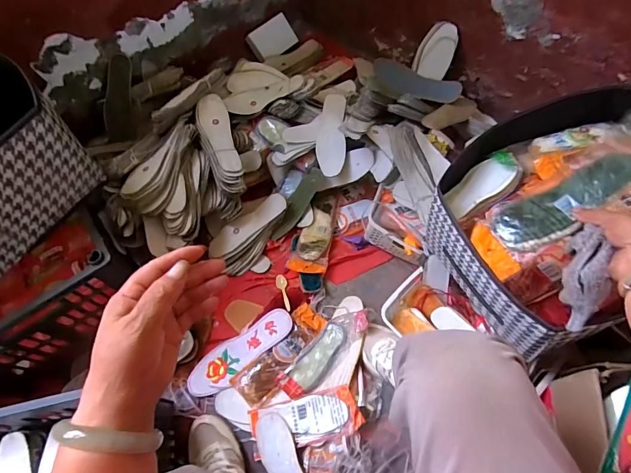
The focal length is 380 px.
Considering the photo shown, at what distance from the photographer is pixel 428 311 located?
765 millimetres

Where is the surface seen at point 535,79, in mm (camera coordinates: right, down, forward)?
(551, -393, 950)

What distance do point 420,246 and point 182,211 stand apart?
51.7 cm

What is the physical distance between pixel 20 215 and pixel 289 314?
0.511 m

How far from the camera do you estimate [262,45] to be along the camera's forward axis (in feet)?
4.165

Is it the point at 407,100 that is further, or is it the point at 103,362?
the point at 407,100

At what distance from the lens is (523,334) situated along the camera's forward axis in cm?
55.4

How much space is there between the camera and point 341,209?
976 mm

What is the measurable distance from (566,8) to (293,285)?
2.750 ft

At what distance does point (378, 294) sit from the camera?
0.869 m

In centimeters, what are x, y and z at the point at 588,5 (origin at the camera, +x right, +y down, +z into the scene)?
(55.8, -47.4, 77.7)

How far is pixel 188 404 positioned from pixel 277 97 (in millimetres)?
748

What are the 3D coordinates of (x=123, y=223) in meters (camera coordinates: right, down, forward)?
(-0.396, -0.026, 0.782)

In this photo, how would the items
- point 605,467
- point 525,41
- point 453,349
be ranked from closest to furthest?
point 453,349
point 605,467
point 525,41

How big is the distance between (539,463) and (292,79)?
3.084 ft

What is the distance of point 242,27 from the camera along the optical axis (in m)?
1.214

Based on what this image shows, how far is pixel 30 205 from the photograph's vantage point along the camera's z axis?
0.612 m

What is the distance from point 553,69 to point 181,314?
39.60 inches

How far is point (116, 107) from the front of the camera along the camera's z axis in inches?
38.92

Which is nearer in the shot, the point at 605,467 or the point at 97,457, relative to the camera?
the point at 97,457

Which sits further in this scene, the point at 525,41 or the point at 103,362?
the point at 525,41

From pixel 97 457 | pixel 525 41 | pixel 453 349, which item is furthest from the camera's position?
pixel 525 41

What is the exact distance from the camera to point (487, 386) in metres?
0.323
